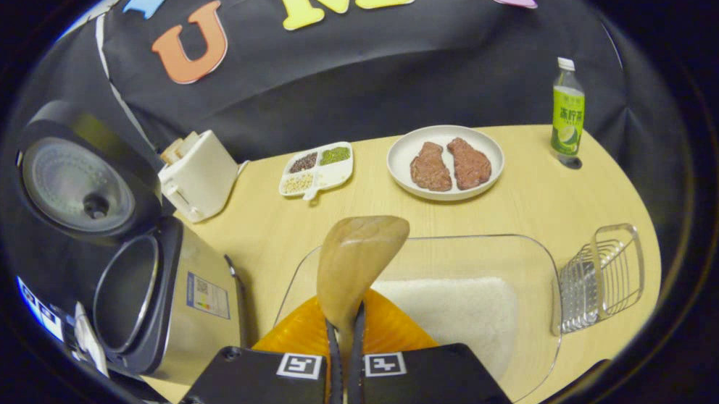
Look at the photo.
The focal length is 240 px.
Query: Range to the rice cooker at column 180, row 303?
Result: 142 millimetres
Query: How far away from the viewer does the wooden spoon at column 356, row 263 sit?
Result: 91 millimetres
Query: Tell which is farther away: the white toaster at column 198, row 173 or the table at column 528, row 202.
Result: the white toaster
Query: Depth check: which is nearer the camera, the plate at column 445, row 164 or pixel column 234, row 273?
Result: pixel column 234, row 273
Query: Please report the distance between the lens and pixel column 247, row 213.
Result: 461 millimetres
